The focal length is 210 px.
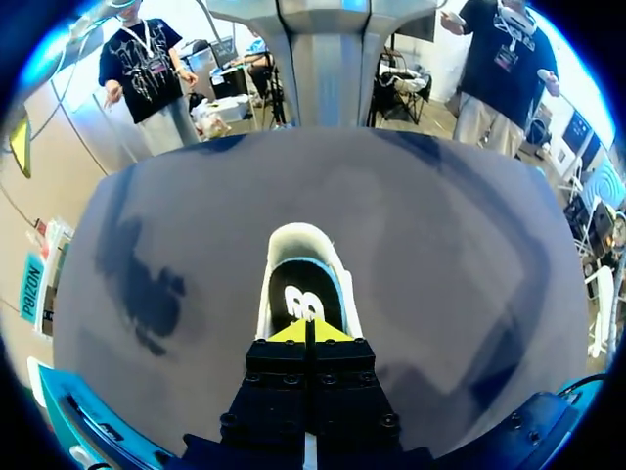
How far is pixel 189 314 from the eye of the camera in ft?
0.763

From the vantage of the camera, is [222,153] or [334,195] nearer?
[334,195]

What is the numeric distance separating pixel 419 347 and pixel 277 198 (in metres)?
0.287

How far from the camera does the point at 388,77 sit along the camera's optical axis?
1.354 meters

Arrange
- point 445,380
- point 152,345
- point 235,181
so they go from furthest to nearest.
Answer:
point 235,181
point 152,345
point 445,380

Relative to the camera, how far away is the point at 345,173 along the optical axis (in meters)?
0.330

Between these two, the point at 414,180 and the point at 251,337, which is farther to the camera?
the point at 414,180

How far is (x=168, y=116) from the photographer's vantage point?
761 millimetres

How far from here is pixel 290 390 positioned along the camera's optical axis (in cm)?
6.0

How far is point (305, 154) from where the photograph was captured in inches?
14.24

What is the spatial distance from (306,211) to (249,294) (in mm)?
140

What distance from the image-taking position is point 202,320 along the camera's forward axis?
22.8 centimetres

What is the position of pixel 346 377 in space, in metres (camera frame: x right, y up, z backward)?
(0.014, -0.053, -0.066)

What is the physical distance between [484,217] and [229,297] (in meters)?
0.428

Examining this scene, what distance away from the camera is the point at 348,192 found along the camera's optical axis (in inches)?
12.19

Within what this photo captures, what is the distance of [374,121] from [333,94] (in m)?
0.756

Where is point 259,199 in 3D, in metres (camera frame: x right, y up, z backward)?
(-0.081, 0.064, -0.316)

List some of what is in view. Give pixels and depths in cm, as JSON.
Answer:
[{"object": "dark insole", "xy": [298, 299], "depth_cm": 14.6}]
